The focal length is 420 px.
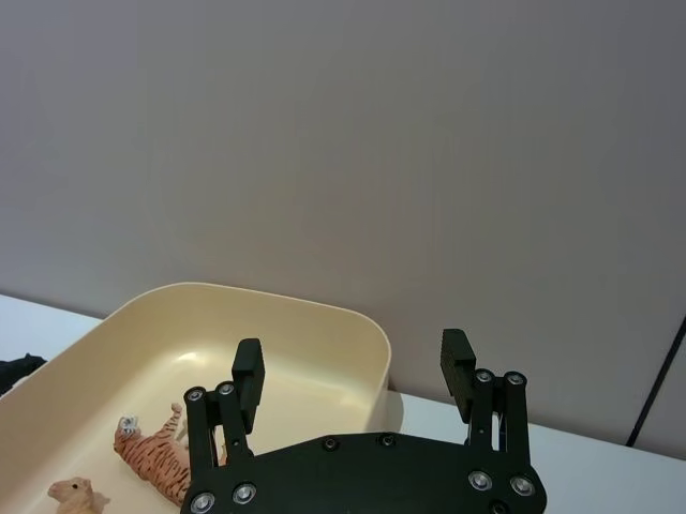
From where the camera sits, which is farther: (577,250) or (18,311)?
(18,311)

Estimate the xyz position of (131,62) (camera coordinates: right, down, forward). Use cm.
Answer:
(-16.4, -14.9, 32.0)

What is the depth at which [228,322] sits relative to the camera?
400 mm

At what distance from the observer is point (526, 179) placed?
0.860 feet

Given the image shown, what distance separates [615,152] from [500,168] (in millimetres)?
63

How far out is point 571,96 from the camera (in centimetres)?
23.3

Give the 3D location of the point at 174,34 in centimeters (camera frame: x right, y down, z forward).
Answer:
(-12.2, -15.8, 29.6)

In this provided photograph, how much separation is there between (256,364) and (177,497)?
0.666ft

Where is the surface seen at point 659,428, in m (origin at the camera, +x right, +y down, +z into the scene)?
(0.240, 0.131, 0.318)

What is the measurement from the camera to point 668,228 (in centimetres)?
24.7

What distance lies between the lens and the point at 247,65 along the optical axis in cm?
29.0

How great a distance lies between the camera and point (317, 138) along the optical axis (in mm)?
298

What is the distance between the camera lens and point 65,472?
1.065ft

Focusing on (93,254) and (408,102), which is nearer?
(408,102)

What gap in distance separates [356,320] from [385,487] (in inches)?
9.78

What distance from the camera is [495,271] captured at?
0.299 metres

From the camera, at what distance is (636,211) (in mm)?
248

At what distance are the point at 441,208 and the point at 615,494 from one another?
24.1 cm

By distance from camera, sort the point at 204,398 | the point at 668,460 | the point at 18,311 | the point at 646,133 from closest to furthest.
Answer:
the point at 204,398 → the point at 646,133 → the point at 668,460 → the point at 18,311

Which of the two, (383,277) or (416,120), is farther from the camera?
(383,277)

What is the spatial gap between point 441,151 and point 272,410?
25.6 centimetres

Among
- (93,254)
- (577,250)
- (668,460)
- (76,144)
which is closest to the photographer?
(577,250)

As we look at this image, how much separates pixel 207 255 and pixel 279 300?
85 millimetres
